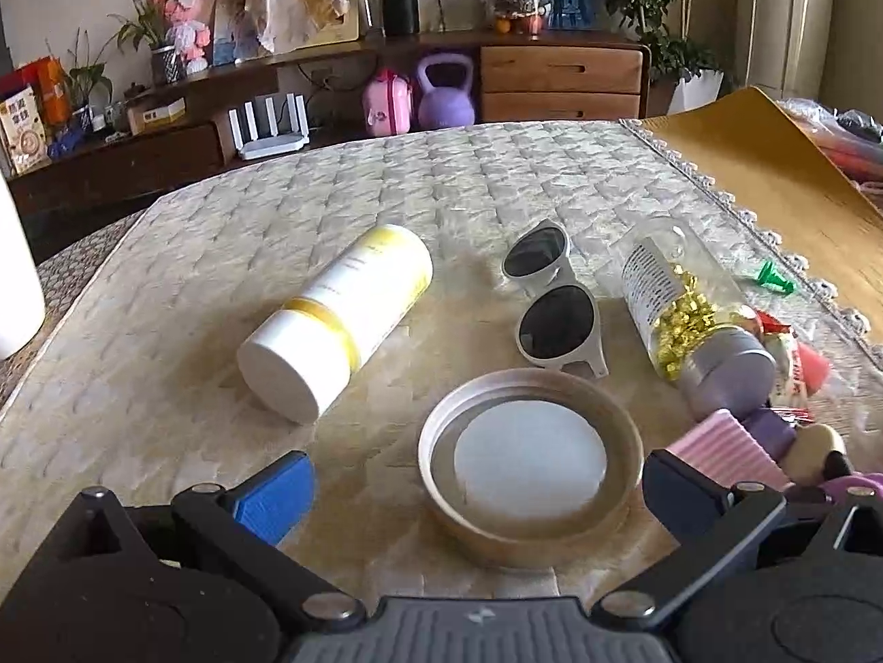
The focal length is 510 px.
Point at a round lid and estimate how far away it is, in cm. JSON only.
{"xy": [293, 363], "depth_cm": 18.7}
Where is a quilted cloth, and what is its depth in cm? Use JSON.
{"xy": [135, 401], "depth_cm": 22.2}
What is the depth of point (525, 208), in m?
0.371
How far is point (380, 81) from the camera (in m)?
1.417
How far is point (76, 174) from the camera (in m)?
1.354
